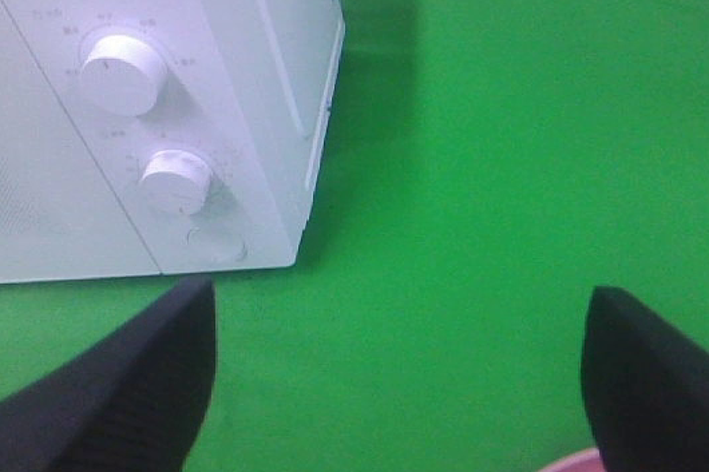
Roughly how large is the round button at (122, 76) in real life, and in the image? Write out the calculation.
True span ≈ 4.0 cm
Endpoints: (106, 110), (141, 41)
Span in pixels = √((141 - 106)² + (110 - 41)²) = 77 px
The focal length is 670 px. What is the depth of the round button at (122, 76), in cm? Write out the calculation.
Distance = focal length × true span / span in pixels = 670 × 4.0 / 77 = 34.8 cm
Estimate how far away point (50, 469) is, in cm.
6.2
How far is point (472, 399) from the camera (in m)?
0.373
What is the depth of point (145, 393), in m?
0.087
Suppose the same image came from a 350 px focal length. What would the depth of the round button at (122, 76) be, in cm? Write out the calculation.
Distance = focal length × true span / span in pixels = 350 × 4.0 / 77 = 18.2 cm
